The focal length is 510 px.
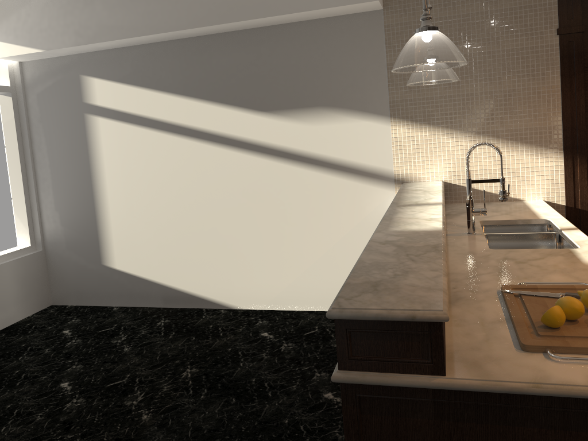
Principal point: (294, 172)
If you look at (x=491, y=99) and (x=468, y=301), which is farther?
(x=491, y=99)

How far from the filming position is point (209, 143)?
15.0 ft

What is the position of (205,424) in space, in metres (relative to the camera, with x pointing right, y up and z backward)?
(-0.49, -1.41, -2.83)

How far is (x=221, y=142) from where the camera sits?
179 inches

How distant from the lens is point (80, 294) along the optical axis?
514 centimetres

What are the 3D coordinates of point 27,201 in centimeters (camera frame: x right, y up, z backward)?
(-269, -29, -512)

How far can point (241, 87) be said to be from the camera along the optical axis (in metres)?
4.43

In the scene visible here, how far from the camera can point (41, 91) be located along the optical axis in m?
5.01

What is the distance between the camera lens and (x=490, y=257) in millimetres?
2427

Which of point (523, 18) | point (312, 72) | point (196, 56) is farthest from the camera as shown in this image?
point (196, 56)

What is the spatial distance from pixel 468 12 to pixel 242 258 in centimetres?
278

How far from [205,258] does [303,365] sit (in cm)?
162

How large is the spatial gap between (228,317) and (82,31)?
2.83 meters

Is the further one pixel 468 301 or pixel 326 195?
pixel 326 195

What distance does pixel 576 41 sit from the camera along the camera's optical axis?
3.67 metres

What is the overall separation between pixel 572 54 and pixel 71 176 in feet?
14.8

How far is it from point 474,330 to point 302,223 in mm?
2825

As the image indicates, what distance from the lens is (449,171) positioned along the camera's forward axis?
4.01 m

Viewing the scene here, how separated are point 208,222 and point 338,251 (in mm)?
1231

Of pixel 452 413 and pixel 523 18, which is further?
pixel 523 18

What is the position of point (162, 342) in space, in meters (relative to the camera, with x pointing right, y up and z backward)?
(-1.04, -1.35, -4.03)

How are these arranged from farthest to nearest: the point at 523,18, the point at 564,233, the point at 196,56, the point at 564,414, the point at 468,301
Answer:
the point at 196,56
the point at 523,18
the point at 564,233
the point at 468,301
the point at 564,414

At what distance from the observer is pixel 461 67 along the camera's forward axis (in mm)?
3908
